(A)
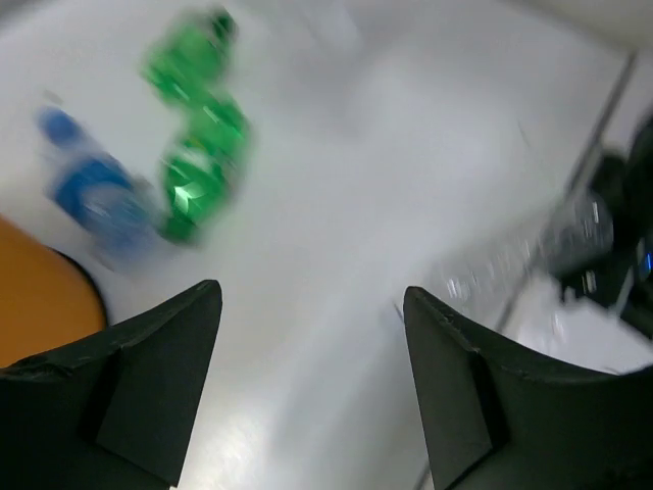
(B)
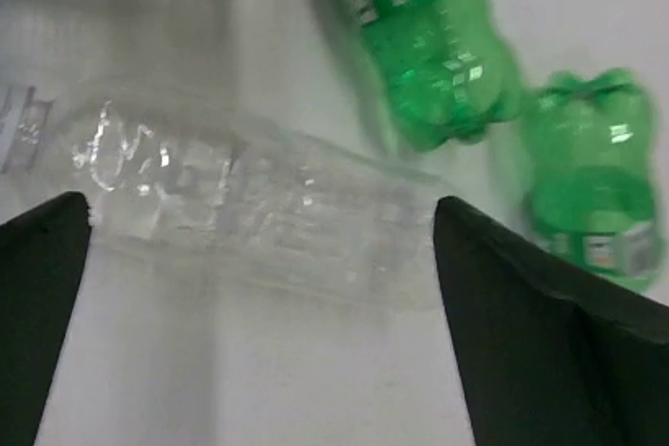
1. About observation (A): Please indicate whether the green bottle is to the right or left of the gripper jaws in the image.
left
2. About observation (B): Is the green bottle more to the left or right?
right
